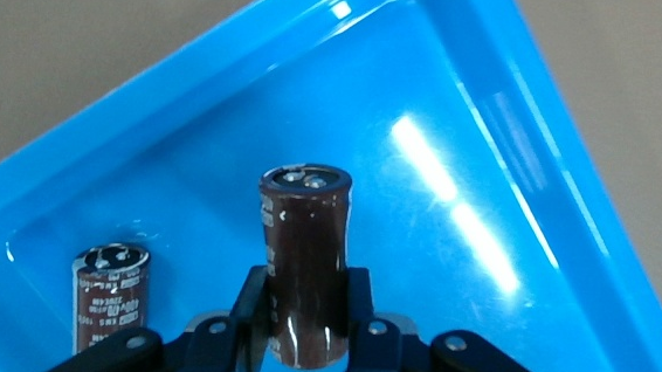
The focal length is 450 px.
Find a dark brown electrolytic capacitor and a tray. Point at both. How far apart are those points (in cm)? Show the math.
Dark brown electrolytic capacitor: pixel (305, 250), depth ≈ 13.7 cm
Tray: pixel (450, 145), depth ≈ 20.4 cm
Gap in the image plane ≈ 6.8 cm
Depth gap = 20.4 − 13.7 = 6.7 cm
Distance = √(gap in the image plane² + depth gap²) = √(6.8² + 6.7²) = 9.5 cm
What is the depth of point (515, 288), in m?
0.220
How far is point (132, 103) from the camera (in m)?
0.162
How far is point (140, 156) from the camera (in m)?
0.195
